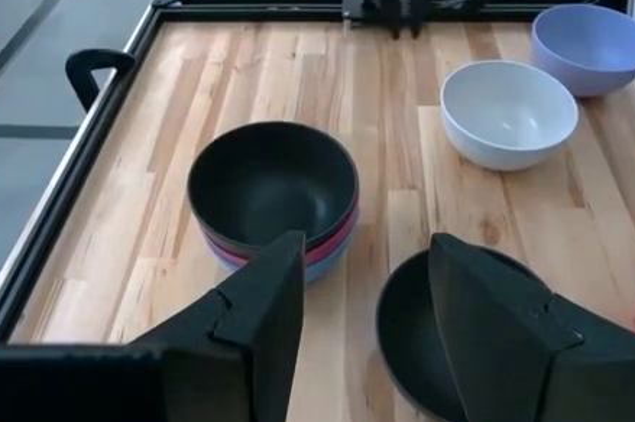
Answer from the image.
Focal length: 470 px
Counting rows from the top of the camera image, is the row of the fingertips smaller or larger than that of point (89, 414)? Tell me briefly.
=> The row number is smaller for the fingertips.
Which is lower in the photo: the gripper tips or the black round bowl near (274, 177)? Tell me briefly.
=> In the photo, the gripper tips appear lower than the black round bowl near (274, 177).
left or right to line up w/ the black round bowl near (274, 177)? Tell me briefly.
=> left
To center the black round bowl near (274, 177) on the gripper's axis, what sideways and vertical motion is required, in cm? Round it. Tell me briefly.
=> You'd move 7 cm left and 11 cm down.
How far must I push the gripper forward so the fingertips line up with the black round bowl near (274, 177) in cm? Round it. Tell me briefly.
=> 36 cm along the approach axis.
